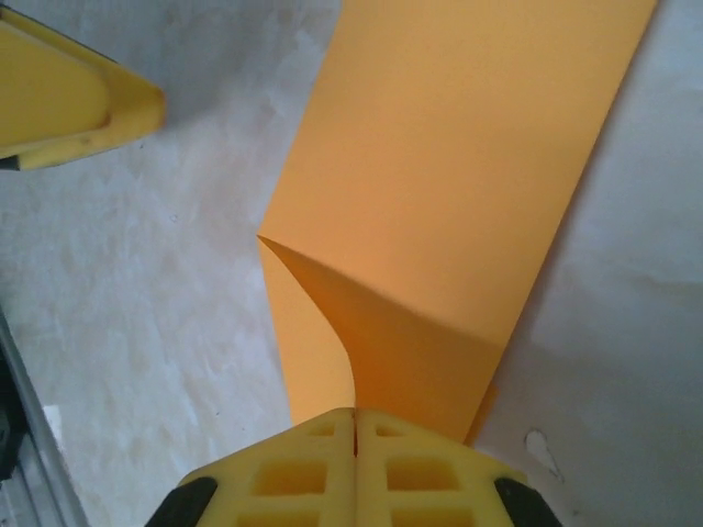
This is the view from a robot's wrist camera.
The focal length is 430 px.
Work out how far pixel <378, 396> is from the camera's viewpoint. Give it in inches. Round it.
5 in
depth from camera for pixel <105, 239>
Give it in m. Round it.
0.25 m
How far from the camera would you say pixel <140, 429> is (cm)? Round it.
21 cm
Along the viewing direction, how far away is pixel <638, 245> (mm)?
92 mm
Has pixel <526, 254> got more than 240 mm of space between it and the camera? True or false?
false
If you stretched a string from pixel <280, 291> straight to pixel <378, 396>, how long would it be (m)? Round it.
0.05 m
